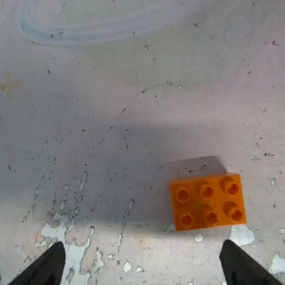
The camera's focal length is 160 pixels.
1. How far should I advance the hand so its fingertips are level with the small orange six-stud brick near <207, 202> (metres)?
0.020m.
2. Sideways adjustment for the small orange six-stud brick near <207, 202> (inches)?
Right by 1.7in.
